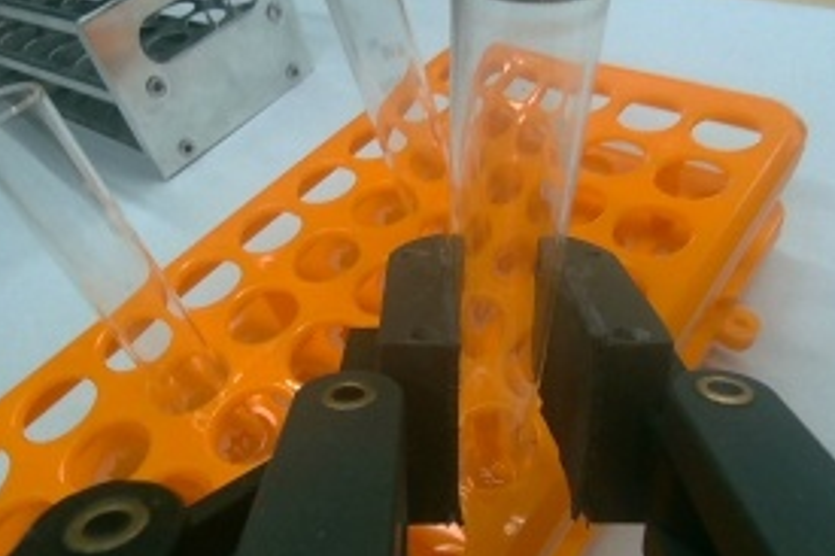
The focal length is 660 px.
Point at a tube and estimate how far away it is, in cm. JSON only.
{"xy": [7, 126], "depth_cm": 10.4}
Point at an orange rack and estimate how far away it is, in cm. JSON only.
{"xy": [693, 150], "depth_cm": 17.5}
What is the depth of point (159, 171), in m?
0.295
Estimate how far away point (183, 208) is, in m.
0.279
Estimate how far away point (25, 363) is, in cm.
23.2
